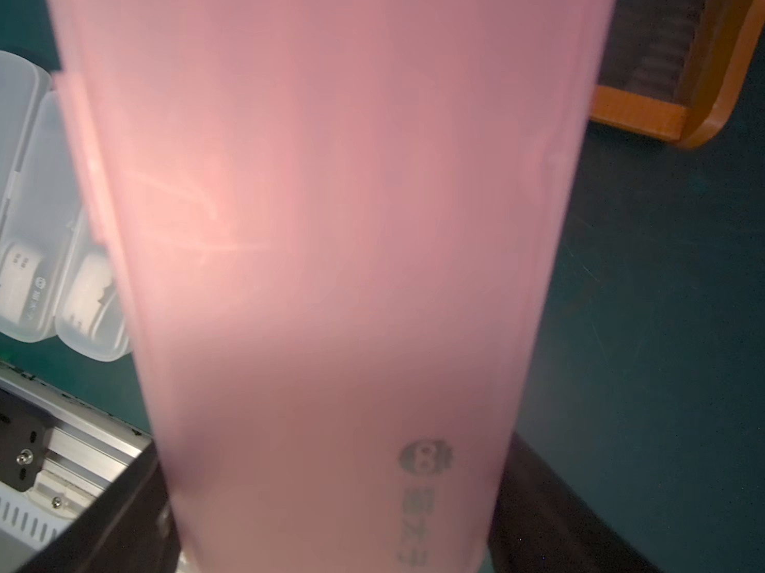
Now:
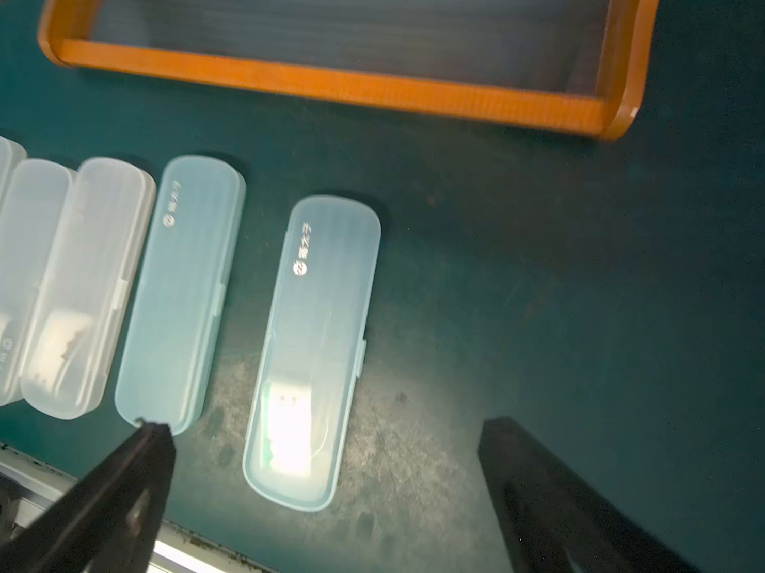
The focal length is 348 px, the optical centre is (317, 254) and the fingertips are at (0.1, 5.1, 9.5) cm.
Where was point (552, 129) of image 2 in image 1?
[630, 128]
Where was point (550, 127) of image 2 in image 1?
[628, 126]
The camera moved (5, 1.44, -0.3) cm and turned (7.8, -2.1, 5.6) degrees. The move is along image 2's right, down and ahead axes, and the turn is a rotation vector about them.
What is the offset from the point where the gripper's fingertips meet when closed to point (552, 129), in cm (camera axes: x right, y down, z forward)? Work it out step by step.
Same point in image 1: (630, 128)
Lens distortion: small
Corrected for the turn = (630, 128) rotated by (-7.8, 2.1, -5.6) degrees = (627, 146)
Parallax in x = 627 - 552 = 75 px
Pixels from centre = 627 - 317 = 310 px
Depth = (focal length · move right - pixels from centre · move ahead) / parallax = (348 · 5 - 310 · (-0.3)) / 75 = (1740 - (-93)) / 75 = 1833 / 75 = 24.4 cm
Right of the camera ≈ 16.5 cm
Down from the camera ≈ -8.2 cm
Offset = (right, down, depth) - fingertips = (16.5, -8.2, 24.4) - (0.1, 5.1, 9.5) = (16.4, -13.3, 14.9) cm
Would the fingertips close on that exact spot? no
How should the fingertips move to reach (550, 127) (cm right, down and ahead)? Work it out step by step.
Same point in image 1: (628, 126)
Lens distortion: small
Corrected for the turn = (628, 126) rotated by (-7.8, 2.1, -5.6) degrees = (625, 145)
Parallax in x = 625 - 550 = 75 px
Pixels from centre = 625 - 317 = 308 px
Depth = (focal length · move right - pixels from centre · move ahead) / parallax = (348 · 5 - 308 · (-0.3)) / 75 = (1740 - (-92.4)) / 75 = 1832.4 / 75 = 24.4 cm
Right of the camera ≈ 16.4 cm
Down from the camera ≈ -8.3 cm
Offset = (right, down, depth) - fingertips = (16.4, -8.3, 24.4) - (0.1, 5.1, 9.5) = (16.3, -13.4, 14.9) cm
Would the fingertips close on that exact spot? no
